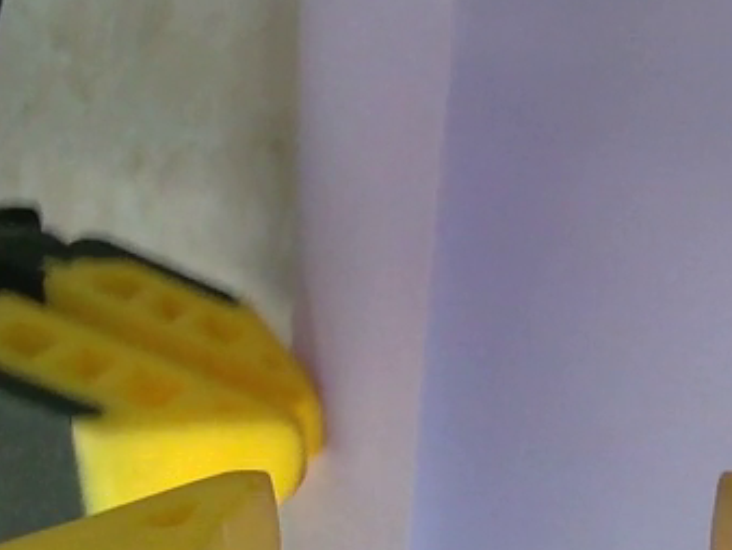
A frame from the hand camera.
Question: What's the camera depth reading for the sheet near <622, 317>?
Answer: approx. 6.5 inches

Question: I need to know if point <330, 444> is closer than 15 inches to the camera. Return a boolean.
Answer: true

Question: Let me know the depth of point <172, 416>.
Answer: approx. 6.1 inches

